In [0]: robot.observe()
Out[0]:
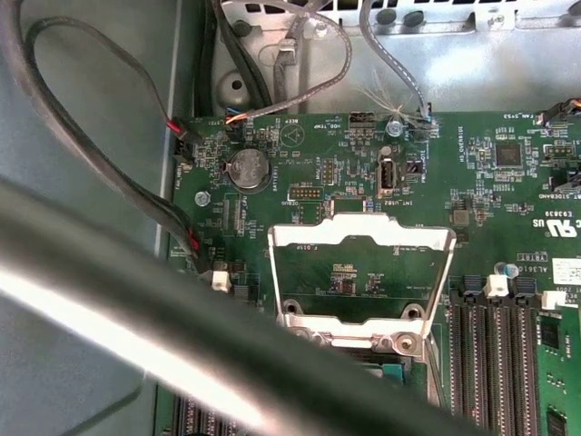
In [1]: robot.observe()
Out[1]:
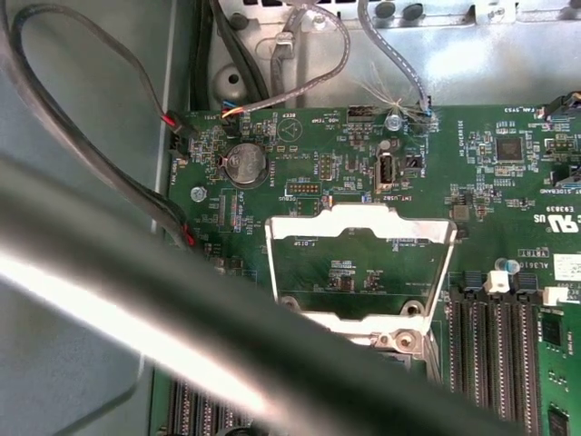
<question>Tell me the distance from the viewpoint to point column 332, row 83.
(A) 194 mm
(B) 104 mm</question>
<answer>A</answer>
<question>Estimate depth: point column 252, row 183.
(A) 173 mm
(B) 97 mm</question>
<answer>A</answer>
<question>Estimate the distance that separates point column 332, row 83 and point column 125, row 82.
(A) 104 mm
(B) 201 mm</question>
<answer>A</answer>
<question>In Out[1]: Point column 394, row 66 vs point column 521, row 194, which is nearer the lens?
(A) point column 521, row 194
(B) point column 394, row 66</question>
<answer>A</answer>
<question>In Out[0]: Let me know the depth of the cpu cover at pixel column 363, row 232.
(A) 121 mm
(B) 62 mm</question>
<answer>A</answer>
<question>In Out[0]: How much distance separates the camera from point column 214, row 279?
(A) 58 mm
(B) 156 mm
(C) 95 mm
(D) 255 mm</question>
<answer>B</answer>
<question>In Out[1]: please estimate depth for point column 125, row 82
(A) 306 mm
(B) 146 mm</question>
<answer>B</answer>
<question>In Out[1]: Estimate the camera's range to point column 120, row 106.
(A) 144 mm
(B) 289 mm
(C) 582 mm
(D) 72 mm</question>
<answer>A</answer>
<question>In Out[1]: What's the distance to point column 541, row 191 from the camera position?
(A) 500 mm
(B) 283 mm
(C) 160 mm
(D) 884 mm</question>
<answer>C</answer>
